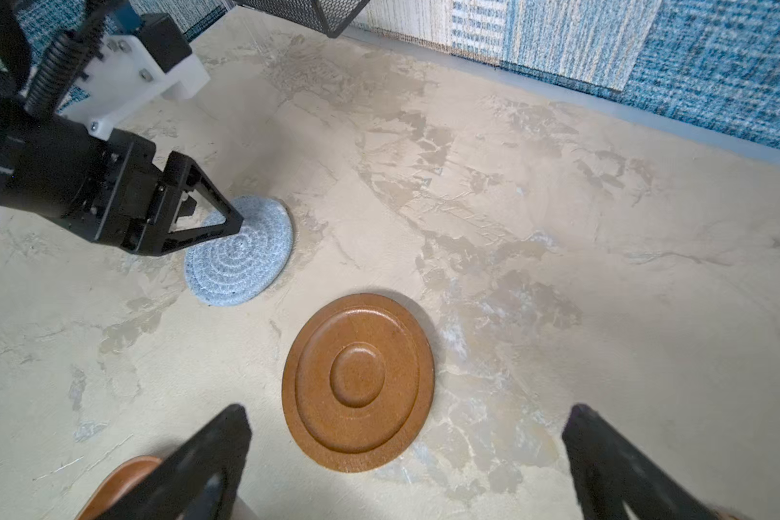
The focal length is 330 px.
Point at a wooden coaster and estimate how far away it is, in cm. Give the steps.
Location: (359, 371)
Opposite edges: (282, 382), (434, 382)
Span in pixels = 434 - 282 = 152 px
Real span: about 10.9 cm
Distance from the camera = focal length * real span / span in pixels = 330 * 10.9 / 152 = 23.7 cm
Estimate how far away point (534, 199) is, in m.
0.277
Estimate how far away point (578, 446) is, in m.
0.088
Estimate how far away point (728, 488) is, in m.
0.177
